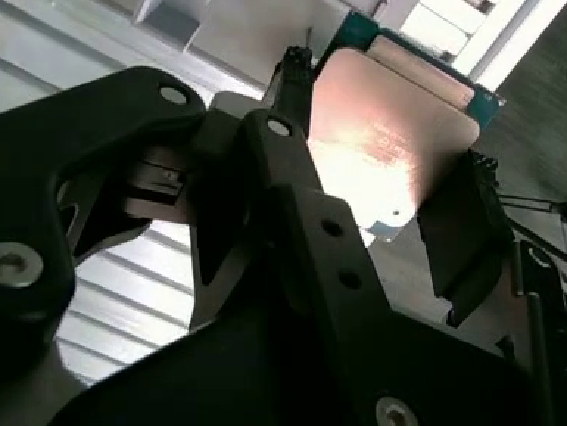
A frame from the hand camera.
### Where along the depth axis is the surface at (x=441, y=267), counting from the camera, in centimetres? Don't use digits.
fourteen centimetres

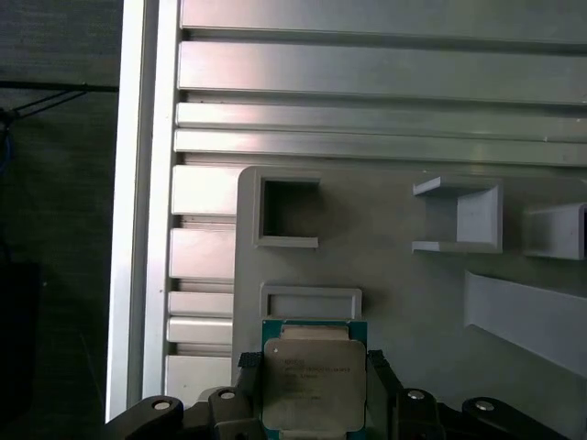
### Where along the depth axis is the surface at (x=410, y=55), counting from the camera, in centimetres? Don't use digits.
twenty-three centimetres

